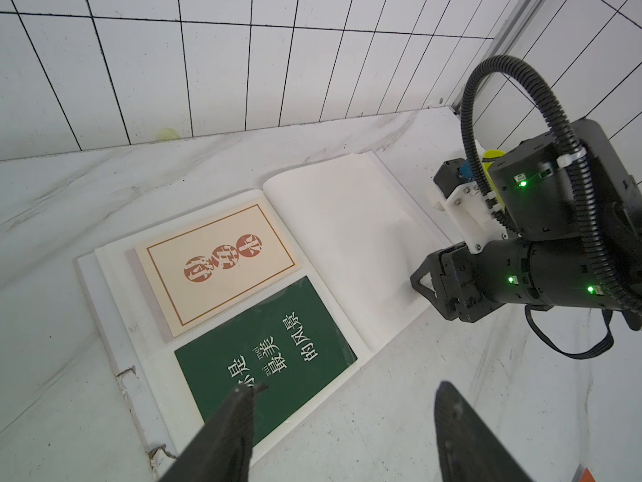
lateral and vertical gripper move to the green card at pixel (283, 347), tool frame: left: 50 mm / down: 148 mm
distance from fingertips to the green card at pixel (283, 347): 218 mm
